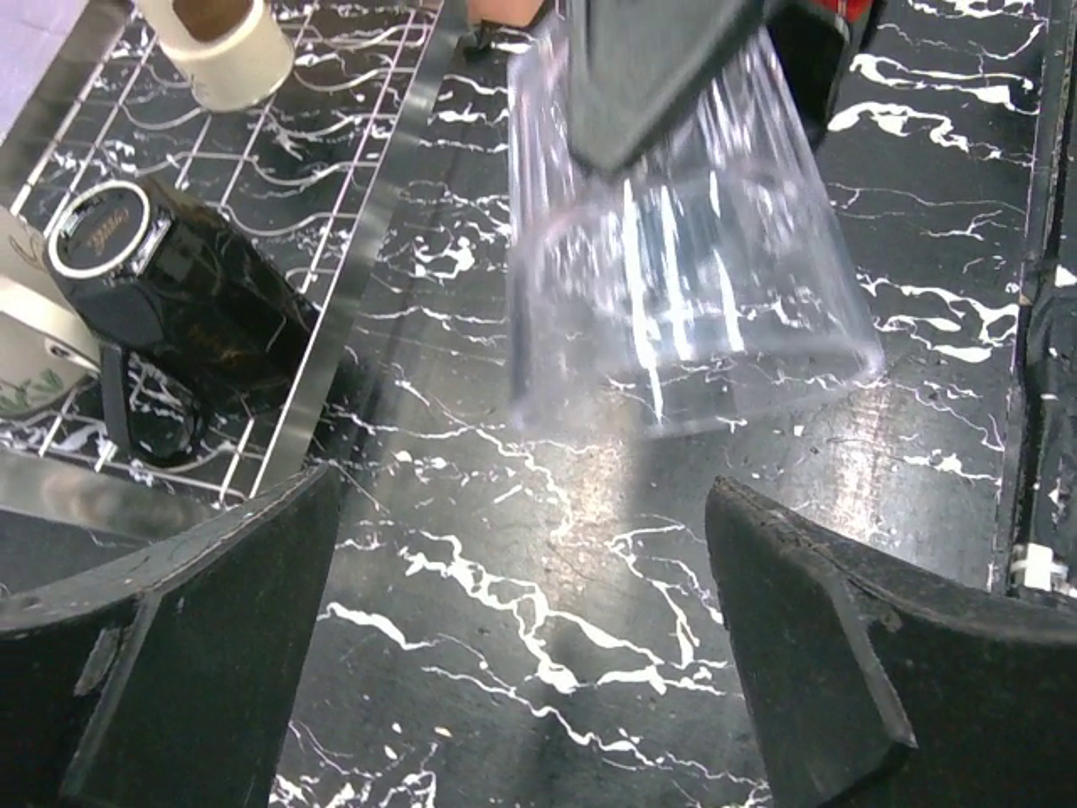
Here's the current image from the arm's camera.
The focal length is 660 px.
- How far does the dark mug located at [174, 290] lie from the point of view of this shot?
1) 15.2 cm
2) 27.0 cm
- 2)
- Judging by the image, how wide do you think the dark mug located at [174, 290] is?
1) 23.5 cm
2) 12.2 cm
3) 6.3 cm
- 2)
